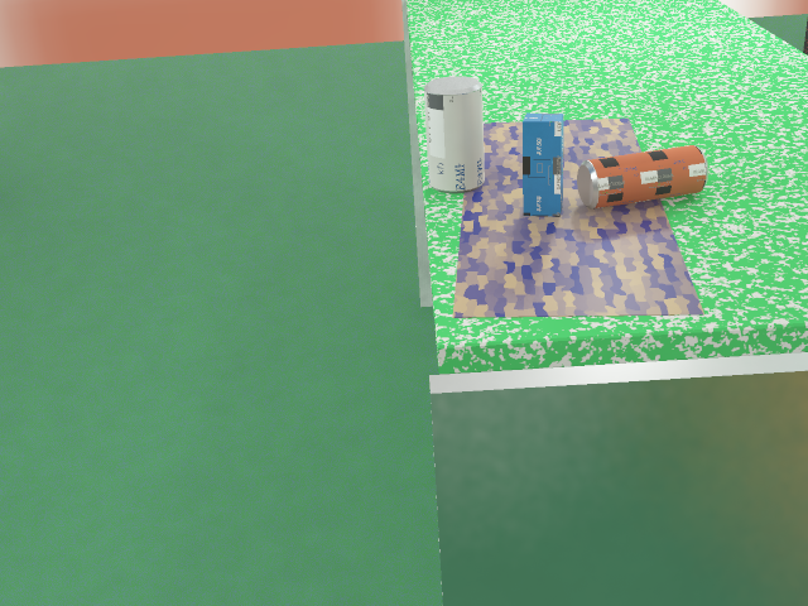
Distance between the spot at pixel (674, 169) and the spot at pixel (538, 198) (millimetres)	150
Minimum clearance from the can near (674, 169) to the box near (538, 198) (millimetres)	21
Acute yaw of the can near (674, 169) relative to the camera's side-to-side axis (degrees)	13
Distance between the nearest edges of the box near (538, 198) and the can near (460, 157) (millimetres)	75
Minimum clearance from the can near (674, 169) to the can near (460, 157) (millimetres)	116
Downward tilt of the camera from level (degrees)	28
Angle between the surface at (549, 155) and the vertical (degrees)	0
